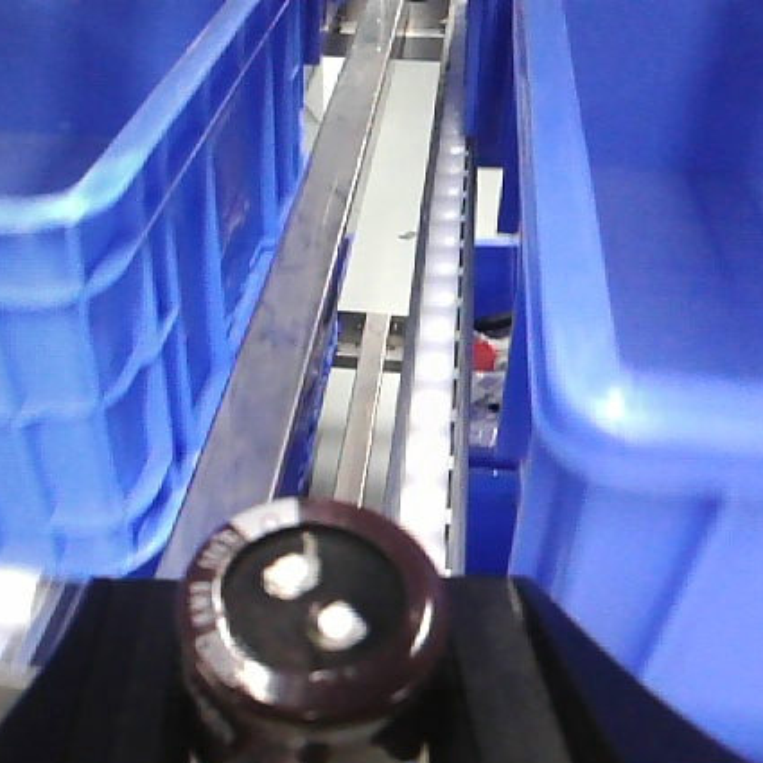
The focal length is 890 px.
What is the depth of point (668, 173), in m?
0.631
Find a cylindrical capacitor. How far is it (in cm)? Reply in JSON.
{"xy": [311, 600], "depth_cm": 9.5}
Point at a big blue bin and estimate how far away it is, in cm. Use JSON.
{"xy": [701, 519], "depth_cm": 21.8}
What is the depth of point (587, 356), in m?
0.203
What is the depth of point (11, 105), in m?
0.690
